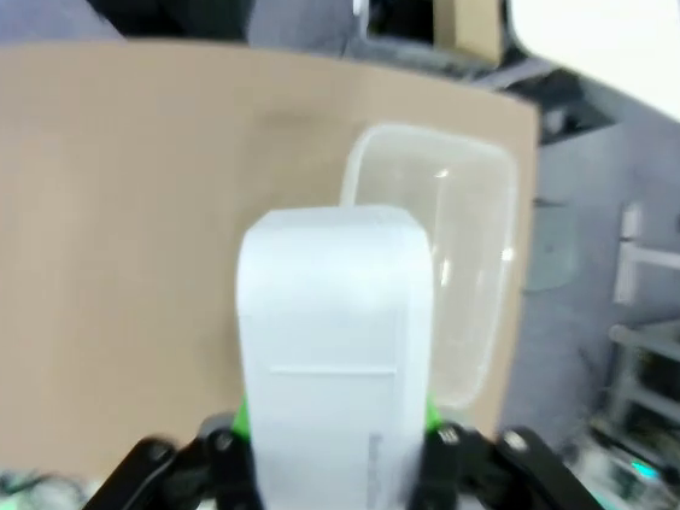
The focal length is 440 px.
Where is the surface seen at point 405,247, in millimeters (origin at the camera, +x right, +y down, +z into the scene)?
(15, -2, 99)

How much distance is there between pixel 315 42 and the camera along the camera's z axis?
1405mm

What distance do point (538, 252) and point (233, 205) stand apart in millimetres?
1054

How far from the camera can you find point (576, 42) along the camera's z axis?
0.640 metres

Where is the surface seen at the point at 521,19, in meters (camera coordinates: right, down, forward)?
(0.297, -0.382, 0.600)

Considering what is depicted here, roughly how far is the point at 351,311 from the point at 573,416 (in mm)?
2456

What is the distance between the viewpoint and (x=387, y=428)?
102 mm

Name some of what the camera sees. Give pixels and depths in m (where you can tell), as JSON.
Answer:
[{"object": "bare white clock", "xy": [338, 361], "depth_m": 0.100}, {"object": "clear tub", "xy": [451, 252]}]

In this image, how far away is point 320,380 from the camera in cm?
10.1

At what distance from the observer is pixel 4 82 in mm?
406

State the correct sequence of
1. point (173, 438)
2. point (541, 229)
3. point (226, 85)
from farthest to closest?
point (541, 229) > point (173, 438) > point (226, 85)

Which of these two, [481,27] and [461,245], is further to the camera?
[481,27]

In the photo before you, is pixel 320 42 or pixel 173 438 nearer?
pixel 173 438

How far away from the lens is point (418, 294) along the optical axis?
0.322 ft

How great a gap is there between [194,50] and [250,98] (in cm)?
9.4

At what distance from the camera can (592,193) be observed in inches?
72.85

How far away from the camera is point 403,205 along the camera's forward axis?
0.579 meters

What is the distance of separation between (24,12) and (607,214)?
264.8 centimetres
